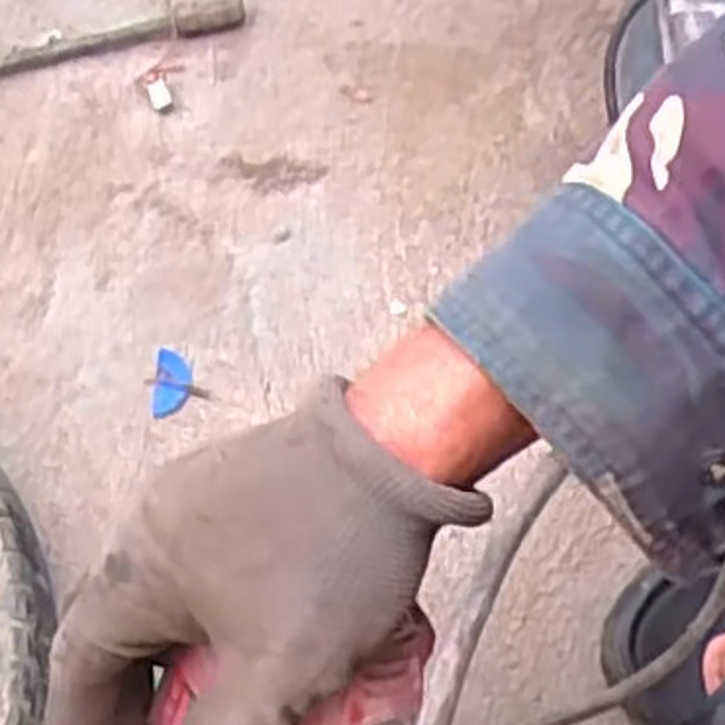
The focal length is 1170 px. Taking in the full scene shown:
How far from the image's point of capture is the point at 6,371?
2.090ft

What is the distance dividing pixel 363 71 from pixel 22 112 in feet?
0.68

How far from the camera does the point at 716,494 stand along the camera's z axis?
33.4 cm

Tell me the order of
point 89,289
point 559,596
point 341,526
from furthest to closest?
point 89,289 → point 559,596 → point 341,526

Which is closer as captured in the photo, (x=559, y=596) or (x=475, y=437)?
(x=475, y=437)

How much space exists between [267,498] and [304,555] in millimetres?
19

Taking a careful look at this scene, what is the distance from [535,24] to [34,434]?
37.8 cm

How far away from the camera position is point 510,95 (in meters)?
0.70

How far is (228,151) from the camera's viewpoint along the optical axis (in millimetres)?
697

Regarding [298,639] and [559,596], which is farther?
[559,596]

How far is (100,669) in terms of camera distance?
1.106 ft

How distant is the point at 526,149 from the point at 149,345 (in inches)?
9.33

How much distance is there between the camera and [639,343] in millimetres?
312

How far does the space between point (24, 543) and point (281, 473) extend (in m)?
0.25

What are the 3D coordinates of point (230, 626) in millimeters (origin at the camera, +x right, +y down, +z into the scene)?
(-36, 73, 317)

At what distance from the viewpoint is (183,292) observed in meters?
0.66

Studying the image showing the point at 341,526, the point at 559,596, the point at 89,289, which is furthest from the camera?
the point at 89,289

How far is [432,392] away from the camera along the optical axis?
32.0cm

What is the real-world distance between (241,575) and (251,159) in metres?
0.42

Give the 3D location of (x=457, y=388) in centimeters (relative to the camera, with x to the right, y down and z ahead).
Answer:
(2.5, 0.8, 31.8)

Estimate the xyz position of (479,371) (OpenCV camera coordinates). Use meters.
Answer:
(0.031, 0.003, 0.317)

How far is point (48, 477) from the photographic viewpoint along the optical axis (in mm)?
604
